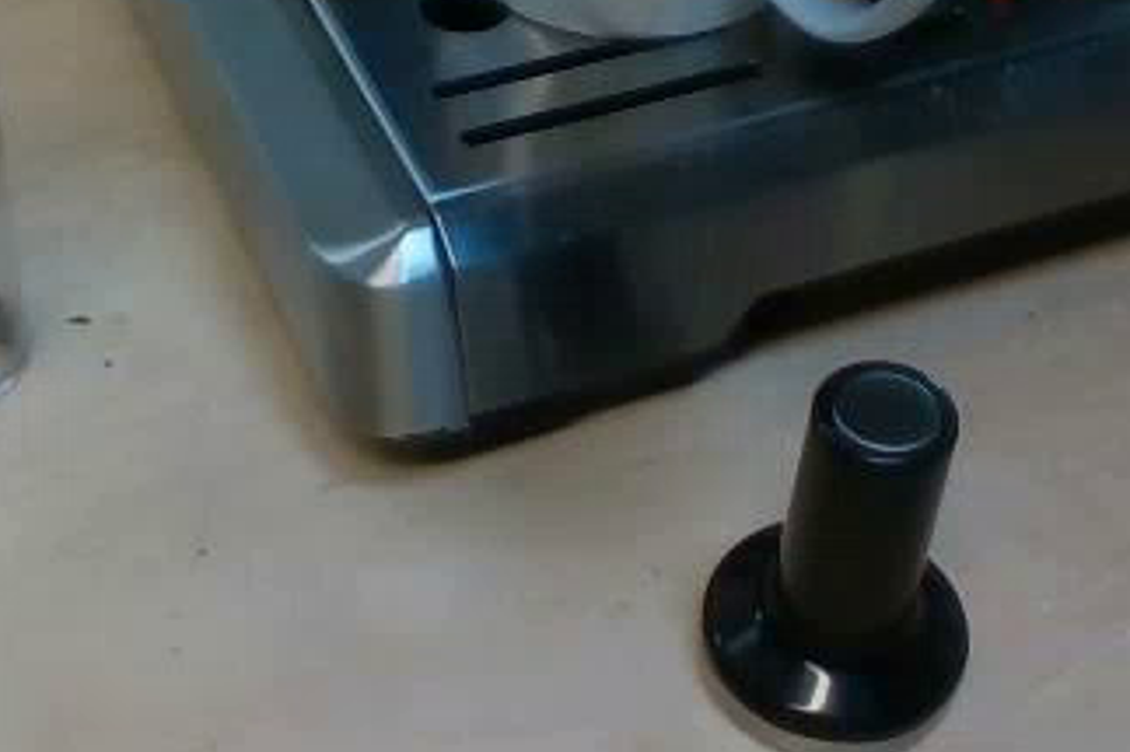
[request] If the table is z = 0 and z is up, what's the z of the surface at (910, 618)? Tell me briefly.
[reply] Relative to the table, the height of the surface at (910, 618) is 2.0 cm.
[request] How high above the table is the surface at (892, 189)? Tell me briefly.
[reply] Relative to the table, the height of the surface at (892, 189) is 4.3 cm.
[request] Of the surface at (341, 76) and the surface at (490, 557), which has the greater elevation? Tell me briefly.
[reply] The one that's higher is the surface at (341, 76).
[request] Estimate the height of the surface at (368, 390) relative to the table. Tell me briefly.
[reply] The surface at (368, 390) is 2.5 cm above the table.
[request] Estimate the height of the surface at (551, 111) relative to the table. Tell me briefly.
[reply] The surface at (551, 111) is 5.7 cm above the table.
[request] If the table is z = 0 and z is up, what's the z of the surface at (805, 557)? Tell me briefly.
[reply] Relative to the table, the height of the surface at (805, 557) is 3.7 cm.
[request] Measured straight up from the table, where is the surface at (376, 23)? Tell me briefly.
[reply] Measured up from the table, the surface at (376, 23) is at 5.7 cm.
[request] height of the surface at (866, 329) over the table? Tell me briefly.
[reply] Measured up from the table, the surface at (866, 329) is at 0.0 cm.
